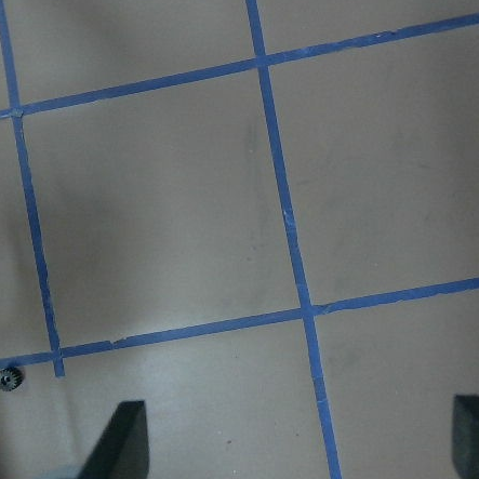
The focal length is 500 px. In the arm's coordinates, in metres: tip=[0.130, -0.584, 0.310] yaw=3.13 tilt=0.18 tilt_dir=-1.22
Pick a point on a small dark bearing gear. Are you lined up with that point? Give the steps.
Small dark bearing gear: at (9, 378)
Where the gripper would land: (296, 308)
Gap right in the image ≈ -0.280 m
Gap up in the image ≈ -0.062 m
Image right, in the arm's axes = (cos(yaw), sin(yaw)) = (cos(3.13), sin(3.13)) = (-1.000, 0.012)
Image up, in the arm's axes = (-sin(yaw), cos(yaw)) = (-0.012, -1.000)
Move = gap right × image right + gap up × image up = -0.280 × (-1.000, 0.012) + (-0.062) × (-0.012, -1.000) = (0.281, 0.059) m
Goal = tip + move = (0.130, -0.584) + (0.281, 0.059) = (0.411, -0.525) m
Distance to move = √(0.281² + 0.059²) = 0.287 m
Lined up (within 0.02 m)? 0.287 ≥ 0.02, so no
